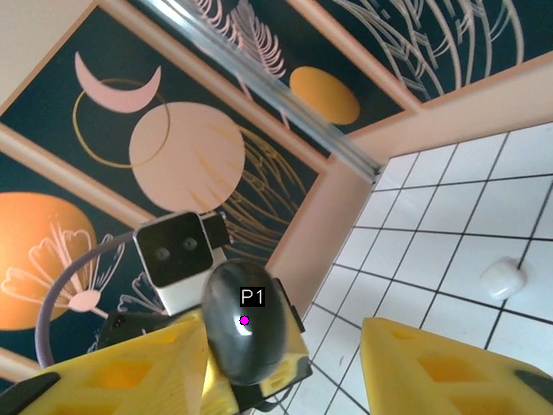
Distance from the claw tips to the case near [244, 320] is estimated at 31 mm.
